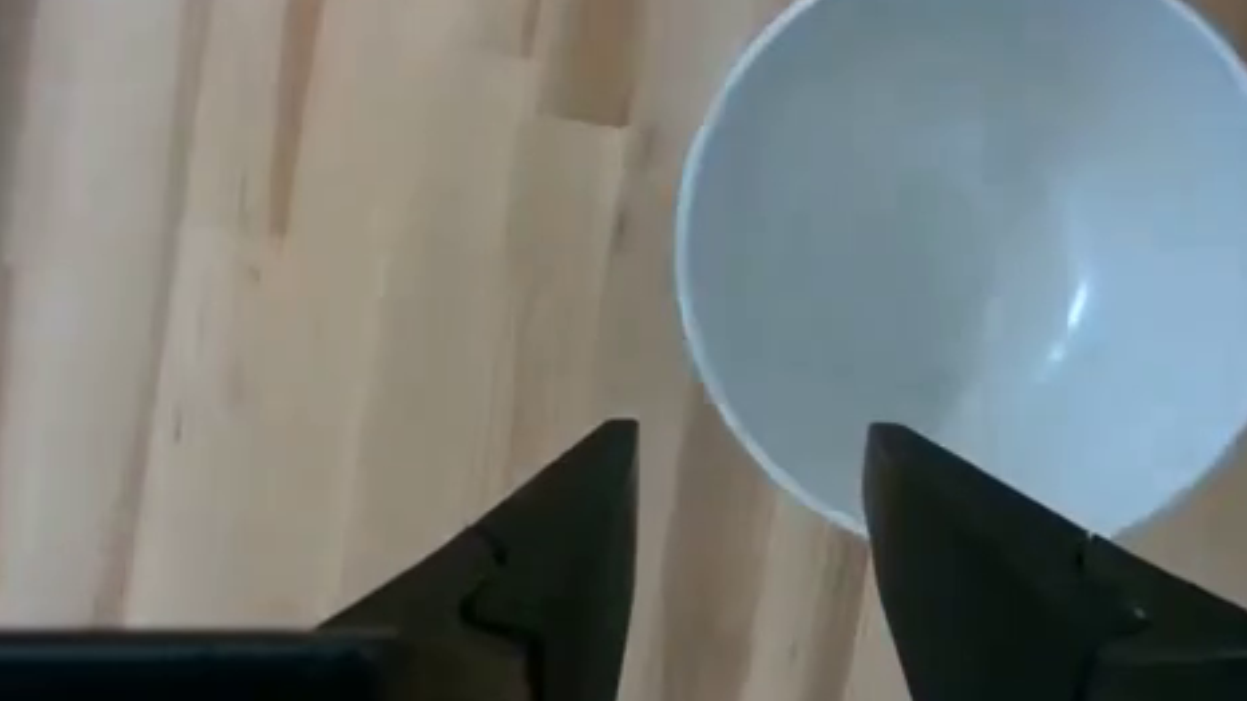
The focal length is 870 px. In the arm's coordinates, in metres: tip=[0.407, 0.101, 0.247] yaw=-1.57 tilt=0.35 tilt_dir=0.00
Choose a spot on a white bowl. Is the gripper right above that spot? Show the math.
White bowl: pixel (988, 228)
Where the gripper would land: (715, 358)
Error right in the image ~ 0.084 m
Error up in the image ~ 0.045 m
Image right, in the arm's axes = (cos(yaw), sin(yaw)) = (cos(-1.57), sin(-1.57)) = (0.001, -1.000)
Image up, in the arm's axes = (-sin(yaw), cos(yaw)) = (1.000, 0.001)
Move = error right * image right + error up * image up = 0.084 * (0.001, -1.000) + 0.045 * (1.000, 0.001) = (0.045, -0.084) m
Goal = tip + move = (0.407, 0.101) + (0.045, -0.084) = (0.452, 0.017) m
Distance to move = sqrt(0.045**2 + (-0.084)**2) = 0.095 m
Lined up (within 0.02 m)? 0.095 >= 0.02, so no
